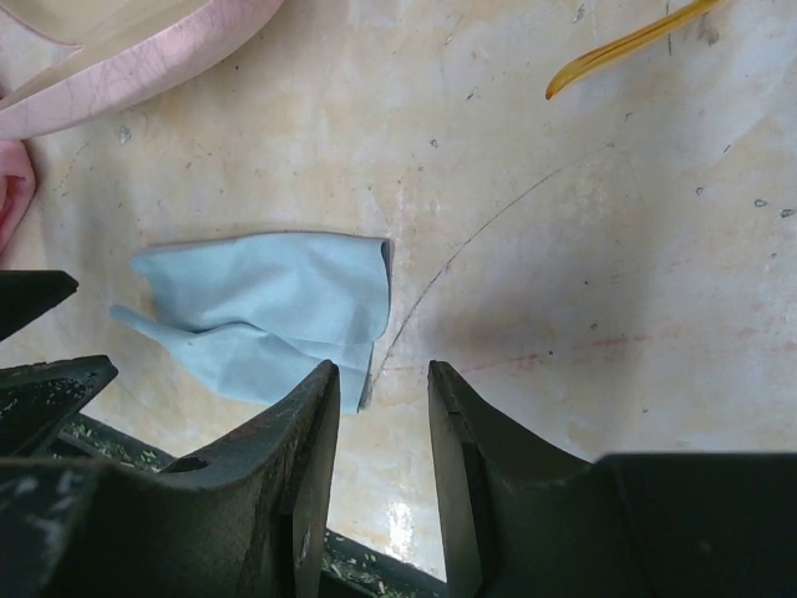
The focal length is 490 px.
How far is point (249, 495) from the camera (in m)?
0.054
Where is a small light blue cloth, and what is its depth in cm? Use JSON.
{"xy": [253, 310], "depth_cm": 20.1}
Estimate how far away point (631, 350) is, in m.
0.132
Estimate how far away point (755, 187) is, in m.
0.111
